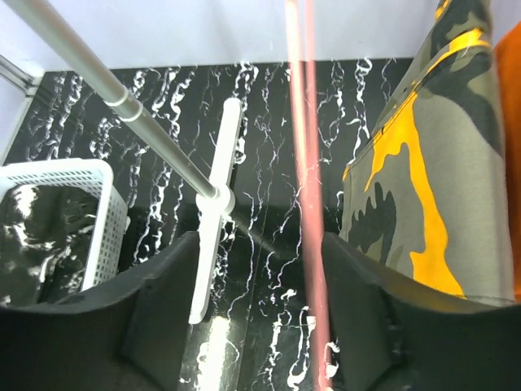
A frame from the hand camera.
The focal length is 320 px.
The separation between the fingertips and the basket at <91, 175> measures 44 cm.
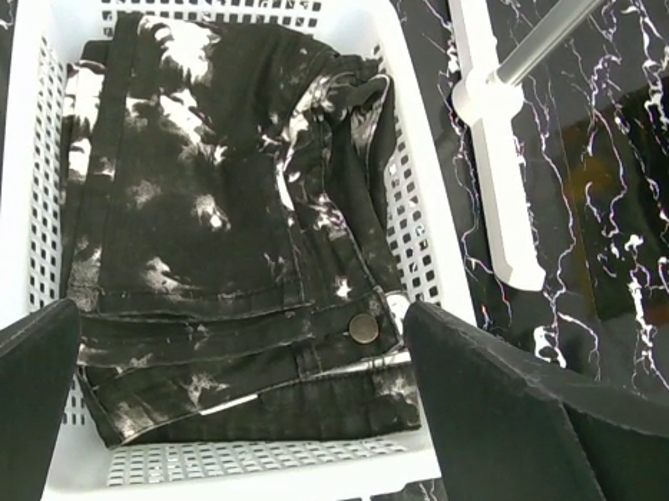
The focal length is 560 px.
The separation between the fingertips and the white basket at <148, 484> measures 17 cm.
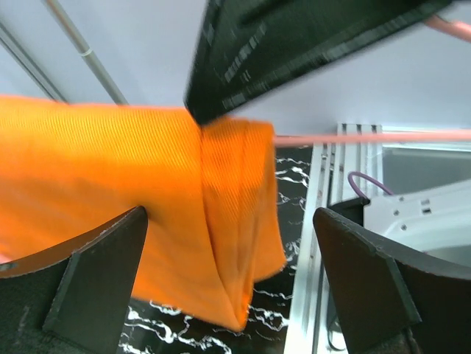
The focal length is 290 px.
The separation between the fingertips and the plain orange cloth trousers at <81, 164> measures 8 cm.
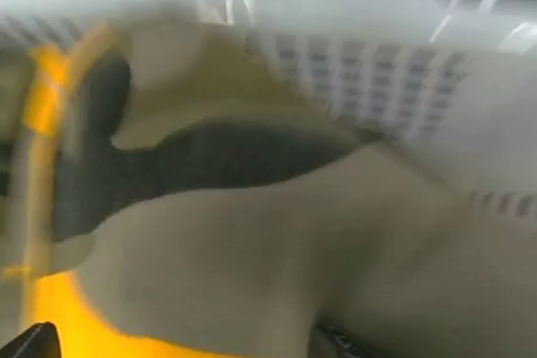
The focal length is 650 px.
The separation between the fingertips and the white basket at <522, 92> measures 13 cm.
